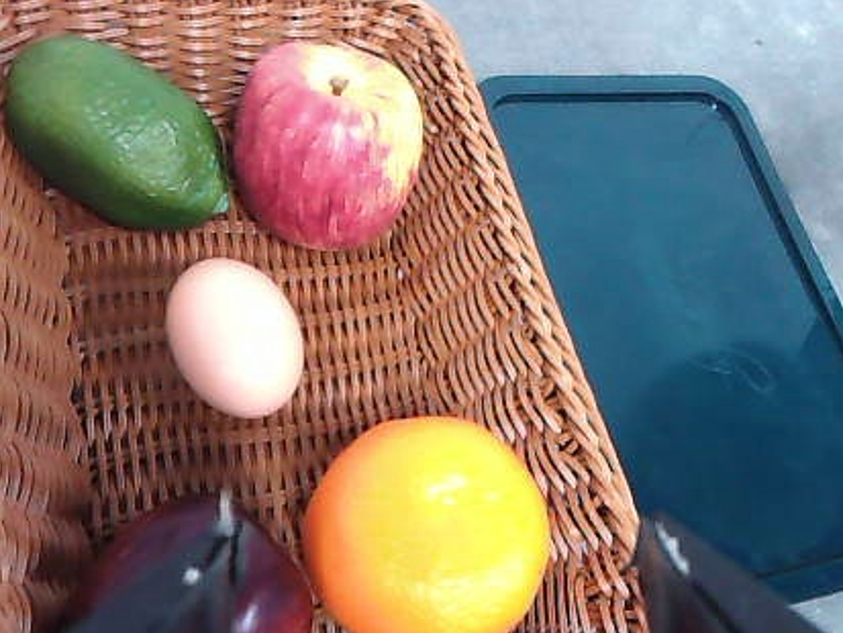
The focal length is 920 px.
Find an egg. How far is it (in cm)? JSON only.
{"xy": [231, 323], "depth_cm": 31.0}
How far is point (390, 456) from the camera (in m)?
0.285
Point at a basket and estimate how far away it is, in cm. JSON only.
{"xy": [78, 431], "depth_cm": 31.5}
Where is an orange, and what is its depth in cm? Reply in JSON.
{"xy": [427, 538], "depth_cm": 27.2}
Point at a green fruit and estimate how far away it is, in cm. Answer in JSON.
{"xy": [105, 125], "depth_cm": 31.9}
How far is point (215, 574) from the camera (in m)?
0.109
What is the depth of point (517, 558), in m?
0.278
